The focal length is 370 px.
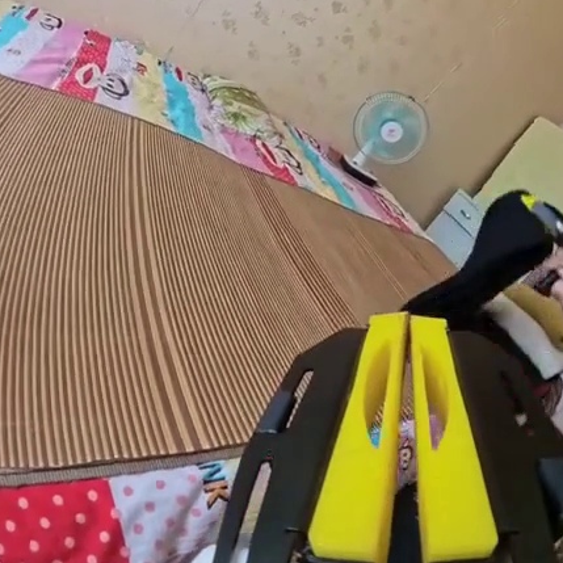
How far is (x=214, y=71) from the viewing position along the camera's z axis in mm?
1400

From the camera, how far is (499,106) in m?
1.908

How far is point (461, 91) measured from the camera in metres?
1.763

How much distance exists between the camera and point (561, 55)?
1.745m

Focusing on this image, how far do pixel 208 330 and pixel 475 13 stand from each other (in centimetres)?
203.8

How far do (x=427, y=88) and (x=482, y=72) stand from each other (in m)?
0.393

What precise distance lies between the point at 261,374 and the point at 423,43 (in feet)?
5.966

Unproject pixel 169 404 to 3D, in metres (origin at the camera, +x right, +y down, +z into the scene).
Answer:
(-0.106, 0.106, 0.330)

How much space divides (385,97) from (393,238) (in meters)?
0.707

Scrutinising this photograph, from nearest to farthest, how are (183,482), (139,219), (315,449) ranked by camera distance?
(315,449) → (183,482) → (139,219)

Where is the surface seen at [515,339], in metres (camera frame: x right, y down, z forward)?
(0.527, 0.127, 0.721)

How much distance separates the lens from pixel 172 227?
1.832 ft

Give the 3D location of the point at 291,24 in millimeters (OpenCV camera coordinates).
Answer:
(-37, -1049, 1367)

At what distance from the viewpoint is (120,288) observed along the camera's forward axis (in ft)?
1.366

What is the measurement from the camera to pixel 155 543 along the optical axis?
246mm

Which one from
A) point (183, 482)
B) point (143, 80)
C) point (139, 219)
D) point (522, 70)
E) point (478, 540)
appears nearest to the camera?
point (478, 540)

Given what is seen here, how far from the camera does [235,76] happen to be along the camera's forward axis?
1440mm

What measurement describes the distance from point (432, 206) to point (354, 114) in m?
0.921

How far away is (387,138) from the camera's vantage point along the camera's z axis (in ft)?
5.008

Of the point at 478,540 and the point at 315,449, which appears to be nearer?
the point at 478,540

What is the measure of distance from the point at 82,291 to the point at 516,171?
8.257ft

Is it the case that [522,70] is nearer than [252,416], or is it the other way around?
[252,416]
